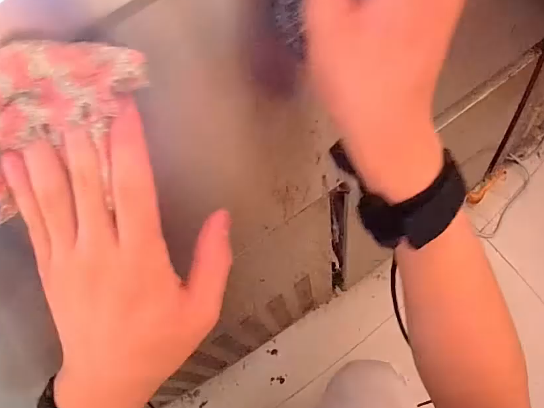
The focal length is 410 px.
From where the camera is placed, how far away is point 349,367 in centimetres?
55.3

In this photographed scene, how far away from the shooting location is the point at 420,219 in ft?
0.67

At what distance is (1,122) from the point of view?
141 millimetres

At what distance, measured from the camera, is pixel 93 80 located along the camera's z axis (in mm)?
141

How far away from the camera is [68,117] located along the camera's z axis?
0.15 meters

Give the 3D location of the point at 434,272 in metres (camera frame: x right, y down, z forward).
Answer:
(0.105, 0.043, 0.244)

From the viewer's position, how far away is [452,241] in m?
0.24

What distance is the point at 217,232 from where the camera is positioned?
21.8cm

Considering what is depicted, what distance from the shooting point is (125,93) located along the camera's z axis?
0.522ft

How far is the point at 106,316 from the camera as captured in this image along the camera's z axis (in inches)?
7.04
